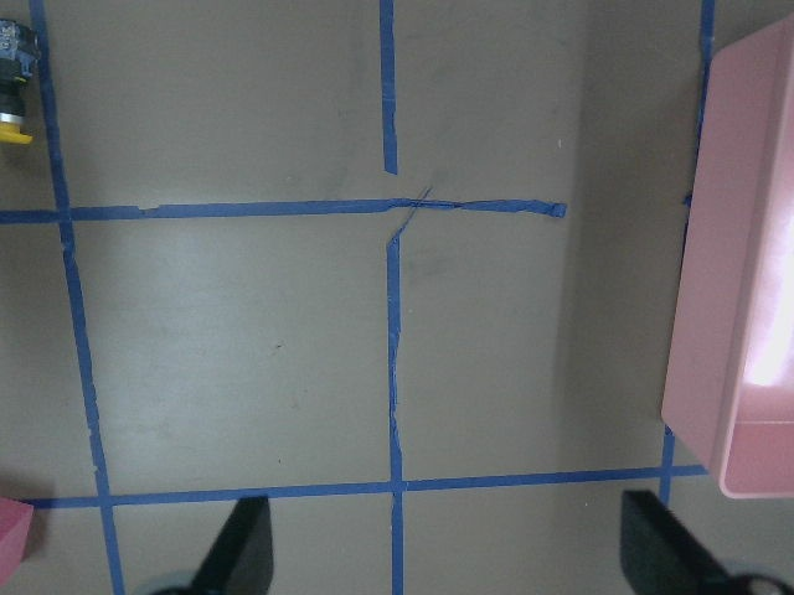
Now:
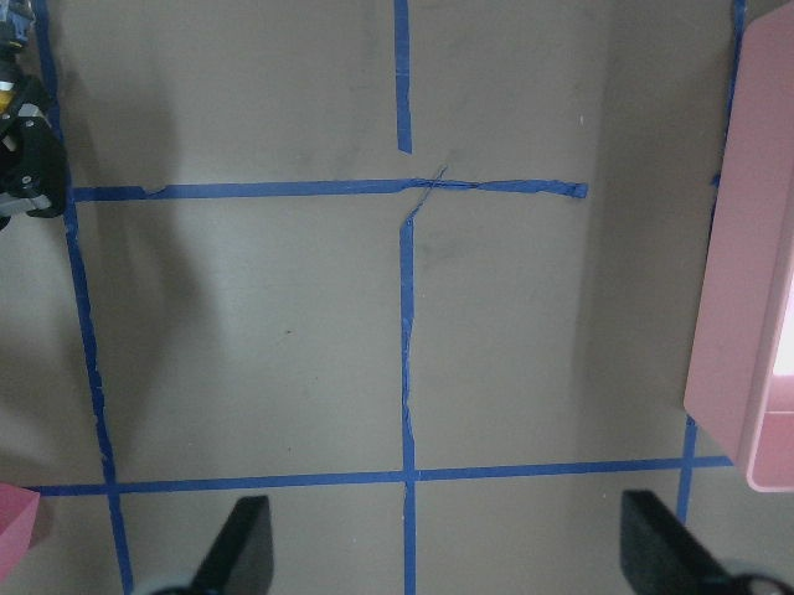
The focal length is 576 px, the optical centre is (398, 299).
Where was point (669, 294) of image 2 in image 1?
[645, 308]
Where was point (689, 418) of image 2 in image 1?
[666, 428]
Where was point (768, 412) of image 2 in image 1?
[739, 421]
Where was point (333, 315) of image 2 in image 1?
[322, 330]
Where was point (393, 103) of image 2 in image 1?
[380, 127]
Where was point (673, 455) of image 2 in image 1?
[652, 464]
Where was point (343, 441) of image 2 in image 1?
[332, 453]
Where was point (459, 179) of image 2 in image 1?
[443, 199]
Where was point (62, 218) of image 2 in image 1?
[59, 237]
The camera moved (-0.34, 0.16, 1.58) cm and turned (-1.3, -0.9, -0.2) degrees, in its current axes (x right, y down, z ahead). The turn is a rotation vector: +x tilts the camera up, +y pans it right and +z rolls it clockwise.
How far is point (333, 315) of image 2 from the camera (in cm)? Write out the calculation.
Match in image 1: (322, 330)
Lens distortion: small
With the camera's turn undone = (322, 330) rotated by (1.3, 0.9, 0.2) degrees = (331, 317)
Parallax in x = 331 − 333 = -2 px, too small to triangulate
Estimated depth ≈ 44.4 cm
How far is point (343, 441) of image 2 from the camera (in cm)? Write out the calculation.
Match in image 1: (332, 453)
Lens distortion: small
With the camera's turn undone = (332, 453) rotated by (1.3, 0.9, 0.2) degrees = (341, 439)
Parallax in x = 341 − 343 = -2 px, too small to triangulate
Estimated depth ≈ 47.1 cm
